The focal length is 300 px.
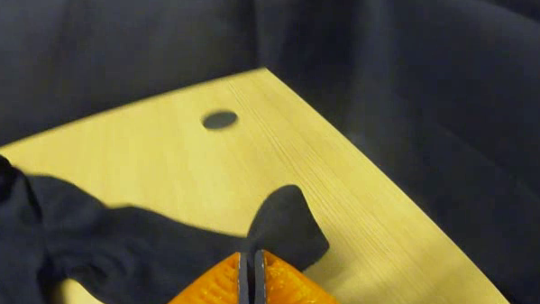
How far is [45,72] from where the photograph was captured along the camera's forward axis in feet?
1.329

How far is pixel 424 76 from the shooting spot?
0.533 meters

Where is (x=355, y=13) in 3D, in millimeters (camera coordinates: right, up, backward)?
(190, 334, -558)

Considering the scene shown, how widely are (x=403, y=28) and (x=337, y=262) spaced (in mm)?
544

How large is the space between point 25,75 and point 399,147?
32.03 inches

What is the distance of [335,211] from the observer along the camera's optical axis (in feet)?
0.829

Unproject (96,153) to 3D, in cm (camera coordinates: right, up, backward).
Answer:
(-23.3, -0.1, -35.2)

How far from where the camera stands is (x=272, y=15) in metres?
0.491

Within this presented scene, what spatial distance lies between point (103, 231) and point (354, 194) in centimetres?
23.9

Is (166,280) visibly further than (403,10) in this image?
No

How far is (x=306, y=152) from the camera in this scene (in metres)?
0.320

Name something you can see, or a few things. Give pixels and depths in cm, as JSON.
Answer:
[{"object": "yellow wooden table", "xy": [395, 239], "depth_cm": 22.1}]

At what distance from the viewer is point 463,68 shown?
454 millimetres

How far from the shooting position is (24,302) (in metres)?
0.161

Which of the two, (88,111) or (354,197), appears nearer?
(354,197)

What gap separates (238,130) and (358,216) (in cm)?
19.2

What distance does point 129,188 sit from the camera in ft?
0.962

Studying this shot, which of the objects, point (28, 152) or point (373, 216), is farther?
point (28, 152)
